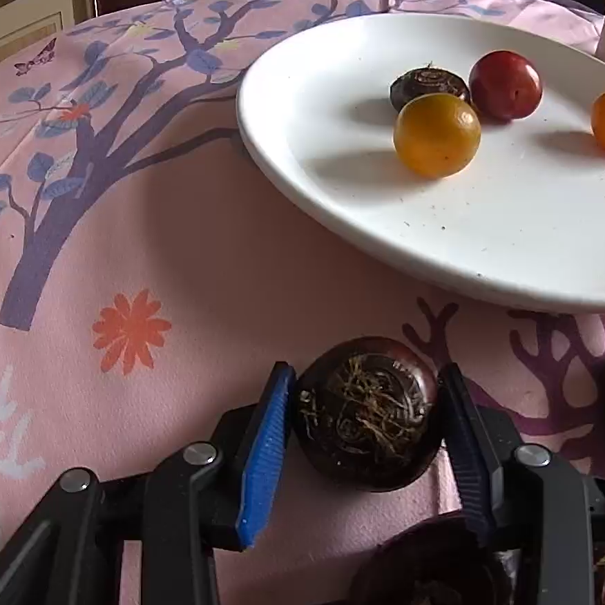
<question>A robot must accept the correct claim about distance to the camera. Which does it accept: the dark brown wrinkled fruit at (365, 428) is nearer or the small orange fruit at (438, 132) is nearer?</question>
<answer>the dark brown wrinkled fruit is nearer</answer>
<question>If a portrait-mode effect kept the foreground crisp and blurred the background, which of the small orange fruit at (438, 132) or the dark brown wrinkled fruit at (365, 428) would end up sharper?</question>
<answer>the dark brown wrinkled fruit</answer>
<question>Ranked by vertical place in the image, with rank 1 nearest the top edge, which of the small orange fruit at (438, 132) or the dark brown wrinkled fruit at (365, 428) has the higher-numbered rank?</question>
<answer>the dark brown wrinkled fruit</answer>
